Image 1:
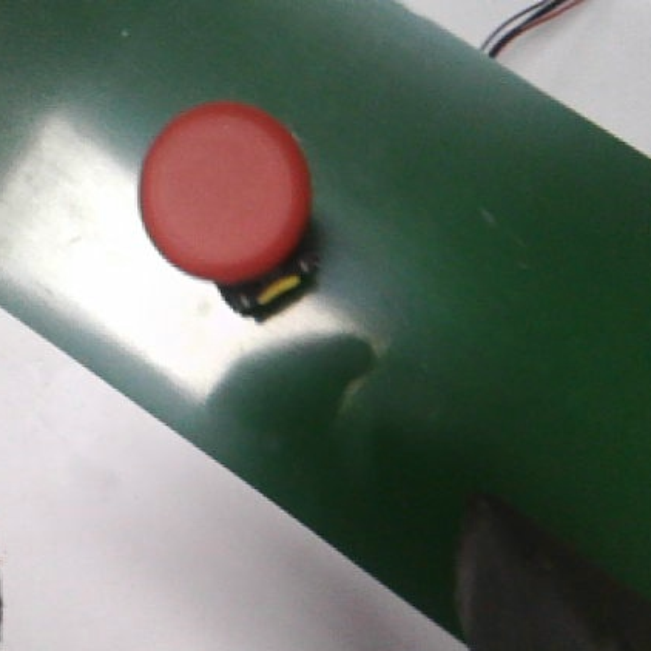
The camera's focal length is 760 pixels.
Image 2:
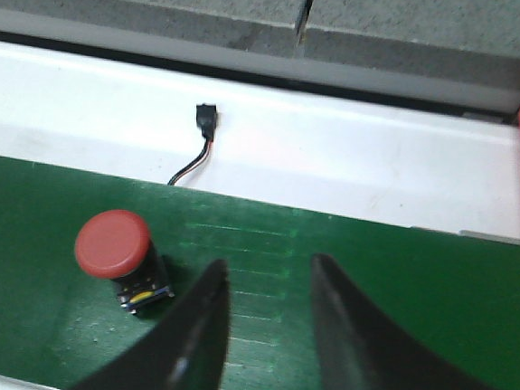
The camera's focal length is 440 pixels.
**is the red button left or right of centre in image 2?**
left

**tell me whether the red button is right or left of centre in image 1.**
left

